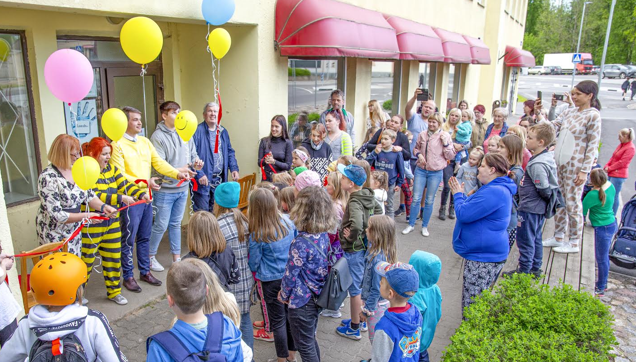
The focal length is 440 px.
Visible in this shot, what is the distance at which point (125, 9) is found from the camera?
431 centimetres

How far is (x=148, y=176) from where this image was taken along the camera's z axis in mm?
4985

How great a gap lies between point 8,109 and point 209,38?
7.53 ft

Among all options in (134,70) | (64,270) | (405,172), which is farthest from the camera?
(405,172)

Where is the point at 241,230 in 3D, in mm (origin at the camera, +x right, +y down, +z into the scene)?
(-604, 396, 3516)

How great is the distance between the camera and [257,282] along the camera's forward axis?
378cm

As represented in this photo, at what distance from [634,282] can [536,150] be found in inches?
119

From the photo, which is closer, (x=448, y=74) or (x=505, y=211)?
(x=505, y=211)

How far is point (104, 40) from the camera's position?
5.75 metres

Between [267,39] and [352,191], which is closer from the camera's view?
[352,191]

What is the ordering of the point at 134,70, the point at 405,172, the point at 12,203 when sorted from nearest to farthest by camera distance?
the point at 12,203
the point at 134,70
the point at 405,172

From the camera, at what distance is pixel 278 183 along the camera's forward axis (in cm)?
492

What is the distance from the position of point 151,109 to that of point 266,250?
396cm

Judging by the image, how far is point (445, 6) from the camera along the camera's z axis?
1303 cm

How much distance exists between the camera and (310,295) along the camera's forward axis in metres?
3.31

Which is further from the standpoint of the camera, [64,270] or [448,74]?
[448,74]

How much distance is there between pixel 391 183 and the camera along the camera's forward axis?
673 cm

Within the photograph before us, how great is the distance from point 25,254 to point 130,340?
127 cm

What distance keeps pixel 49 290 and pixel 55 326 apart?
0.18 meters

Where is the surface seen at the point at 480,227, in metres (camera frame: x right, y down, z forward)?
(1.46, 0.42, 3.96)

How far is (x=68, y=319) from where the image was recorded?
2.20m

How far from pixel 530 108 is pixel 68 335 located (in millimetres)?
10683

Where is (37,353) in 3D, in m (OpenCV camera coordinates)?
(-1.35, 0.83, 2.13)
